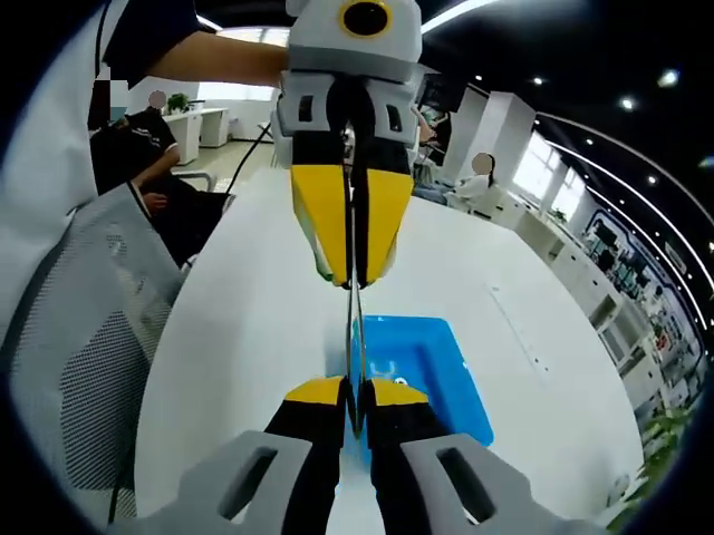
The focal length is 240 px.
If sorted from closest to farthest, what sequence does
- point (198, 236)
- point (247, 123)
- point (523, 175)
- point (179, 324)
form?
point (179, 324), point (198, 236), point (247, 123), point (523, 175)

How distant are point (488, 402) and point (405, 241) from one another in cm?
37.8

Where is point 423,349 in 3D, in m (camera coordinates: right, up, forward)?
(0.085, -0.102, 0.294)

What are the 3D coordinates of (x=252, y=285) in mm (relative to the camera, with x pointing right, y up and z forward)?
(-147, -18, 301)

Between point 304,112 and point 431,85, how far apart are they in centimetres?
205.9

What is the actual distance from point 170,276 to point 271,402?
0.216 m

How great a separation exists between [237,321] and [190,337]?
6.3 cm

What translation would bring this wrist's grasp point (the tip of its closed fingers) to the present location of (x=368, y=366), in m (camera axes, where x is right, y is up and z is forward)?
(0.007, -0.047, 0.134)

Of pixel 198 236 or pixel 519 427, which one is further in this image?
pixel 198 236

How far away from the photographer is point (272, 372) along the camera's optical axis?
0.220 meters

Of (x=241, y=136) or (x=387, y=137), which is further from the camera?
(x=241, y=136)

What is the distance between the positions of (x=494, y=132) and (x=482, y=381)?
14.113 ft

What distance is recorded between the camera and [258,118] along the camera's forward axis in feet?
10.605

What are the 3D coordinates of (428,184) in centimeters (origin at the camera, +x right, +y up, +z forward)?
(74.3, 94.2, 232.6)

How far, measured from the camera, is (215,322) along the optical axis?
0.784 ft

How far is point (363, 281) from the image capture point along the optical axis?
0.089 meters

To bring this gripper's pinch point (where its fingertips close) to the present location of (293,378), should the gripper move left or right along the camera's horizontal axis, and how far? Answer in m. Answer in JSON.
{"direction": "left", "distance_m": 0.073}

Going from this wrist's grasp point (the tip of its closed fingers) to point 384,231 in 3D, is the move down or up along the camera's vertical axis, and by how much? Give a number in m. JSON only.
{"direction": "up", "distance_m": 0.077}

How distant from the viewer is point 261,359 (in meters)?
0.227

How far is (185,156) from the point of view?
218.4 centimetres

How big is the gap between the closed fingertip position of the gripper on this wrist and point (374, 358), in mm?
151

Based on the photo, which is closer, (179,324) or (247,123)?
(179,324)

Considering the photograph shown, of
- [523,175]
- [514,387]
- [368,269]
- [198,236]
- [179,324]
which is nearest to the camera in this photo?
[368,269]

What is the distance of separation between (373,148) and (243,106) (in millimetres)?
4574

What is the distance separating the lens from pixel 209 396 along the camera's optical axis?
17.3 cm

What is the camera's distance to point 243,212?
17.15 inches

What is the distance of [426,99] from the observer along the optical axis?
1.515 metres
